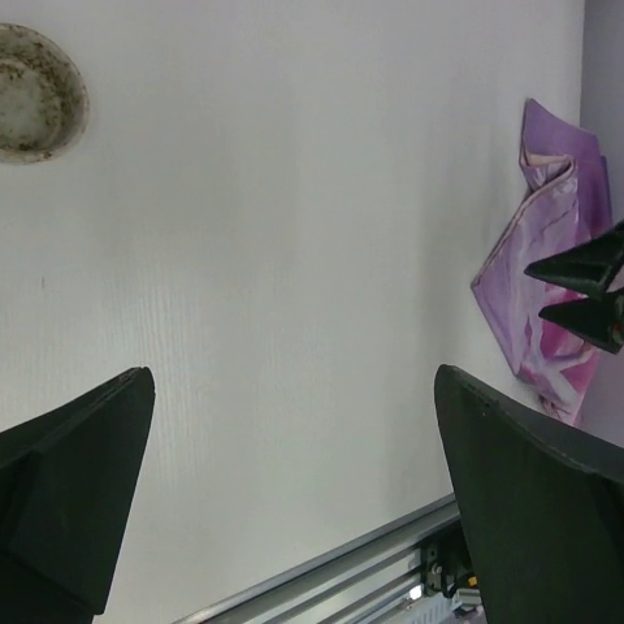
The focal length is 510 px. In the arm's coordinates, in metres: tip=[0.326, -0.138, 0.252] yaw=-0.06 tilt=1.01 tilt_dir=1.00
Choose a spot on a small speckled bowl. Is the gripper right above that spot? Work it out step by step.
Small speckled bowl: pixel (14, 90)
Where the gripper would land: (75, 331)
Offset right in the image ~ -0.035 m
Offset up in the image ~ 0.149 m
Image right, in the arm's axes = (cos(yaw), sin(yaw)) = (cos(-0.06), sin(-0.06)) = (0.998, -0.060)
Image up, in the arm's axes = (-sin(yaw), cos(yaw)) = (0.060, 0.998)
Move = offset right * image right + offset up * image up = -0.035 * (0.998, -0.060) + 0.149 * (0.060, 0.998) = (-0.026, 0.151) m
Goal = tip + move = (0.326, -0.138) + (-0.026, 0.151) = (0.300, 0.013) m
Distance to move = sqrt((-0.026)**2 + 0.151**2) = 0.153 m
Lined up (within 0.02 m)? 0.153 >= 0.02, so no
